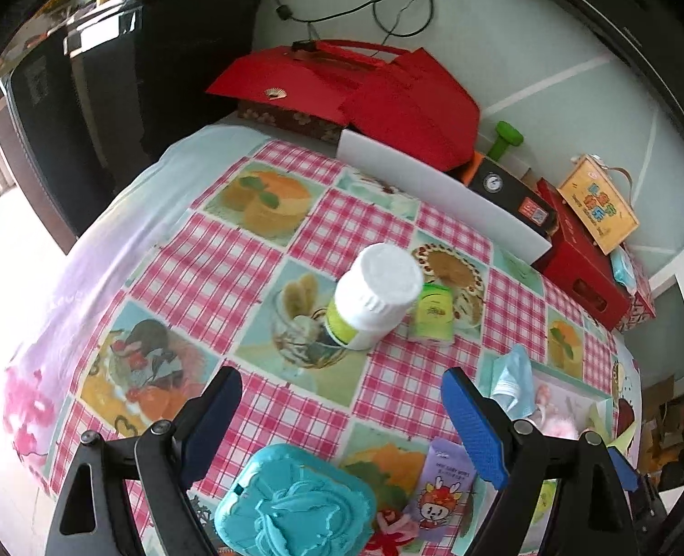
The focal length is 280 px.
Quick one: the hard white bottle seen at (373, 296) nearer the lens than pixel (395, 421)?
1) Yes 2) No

1)

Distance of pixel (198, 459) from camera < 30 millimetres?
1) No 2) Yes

1)

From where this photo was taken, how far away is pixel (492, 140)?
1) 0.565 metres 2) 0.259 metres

1)

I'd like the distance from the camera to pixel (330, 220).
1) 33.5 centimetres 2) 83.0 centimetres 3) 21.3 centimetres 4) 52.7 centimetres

1)

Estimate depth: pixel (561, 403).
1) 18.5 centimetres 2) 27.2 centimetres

2)

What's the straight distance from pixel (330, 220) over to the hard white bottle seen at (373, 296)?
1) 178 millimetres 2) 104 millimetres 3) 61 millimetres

1)

